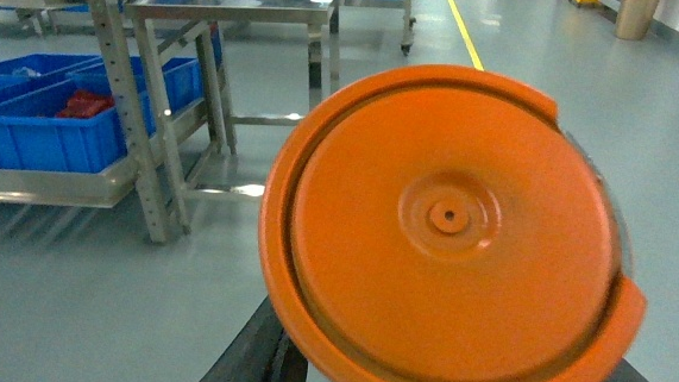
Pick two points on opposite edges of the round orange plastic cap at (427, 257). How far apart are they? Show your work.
Real size ≈ 4.8 cm
Opposite edges: (276, 310), (605, 196)
Size in the image = √((605 − 276)² + (310 − 196)²) = 348 px
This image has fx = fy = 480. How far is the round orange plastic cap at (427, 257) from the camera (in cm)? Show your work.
Depth = focal length × real size / size in the image = 480 × 4.8 / 348 = 6.6 cm
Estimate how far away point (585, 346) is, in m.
0.064
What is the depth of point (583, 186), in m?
0.067
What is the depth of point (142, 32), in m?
1.272
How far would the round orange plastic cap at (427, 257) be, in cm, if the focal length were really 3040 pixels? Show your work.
Depth = focal length × real size / size in the image = 3040 × 4.8 / 348 = 41.9 cm
